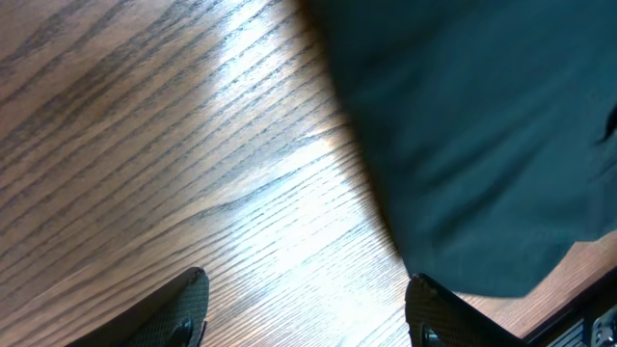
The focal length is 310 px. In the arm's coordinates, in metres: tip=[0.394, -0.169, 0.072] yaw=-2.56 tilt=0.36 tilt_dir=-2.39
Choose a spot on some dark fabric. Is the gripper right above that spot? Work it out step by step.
Dark fabric: pixel (476, 80)
Spot straight below the gripper: (254, 182)
Gap right in the picture ≈ 0.134 m
Gap up in the picture ≈ 0.049 m
Picture right, in the arm's axes = (cos(yaw), sin(yaw)) = (cos(-2.56), sin(-2.56)) = (-0.836, -0.549)
Picture up, in the arm's axes = (-sin(yaw), cos(yaw)) = (0.549, -0.836)
Move = gap right × picture right + gap up × picture up = 0.134 × (-0.836, -0.549) + 0.049 × (0.549, -0.836) = (-0.085, -0.115) m
Goal = tip + move = (0.394, -0.169) + (-0.085, -0.115) = (0.309, -0.284) m
Distance to move = √((-0.085)² + (-0.115)²) = 0.143 m
Lined up (within 0.02 m)? 0.143 ≥ 0.02, so no
